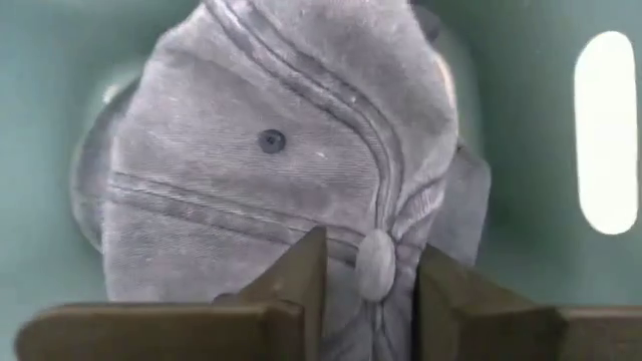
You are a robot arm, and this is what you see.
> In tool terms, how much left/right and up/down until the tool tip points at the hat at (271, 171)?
1.2 inches left and 0.6 inches up
